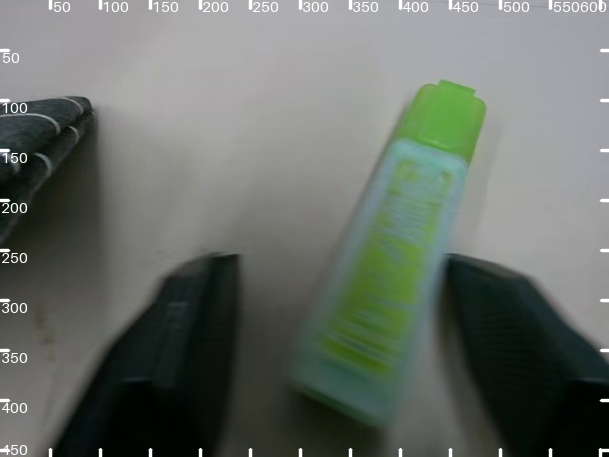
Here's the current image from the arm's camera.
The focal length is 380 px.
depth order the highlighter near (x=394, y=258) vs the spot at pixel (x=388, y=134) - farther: The spot at pixel (x=388, y=134)
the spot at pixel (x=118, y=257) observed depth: 10 centimeters
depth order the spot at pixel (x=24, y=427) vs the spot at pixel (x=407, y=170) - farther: The spot at pixel (x=407, y=170)
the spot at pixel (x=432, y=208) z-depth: 10 centimeters
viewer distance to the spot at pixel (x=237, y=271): 10 centimeters
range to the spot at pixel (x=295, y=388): 9 centimeters
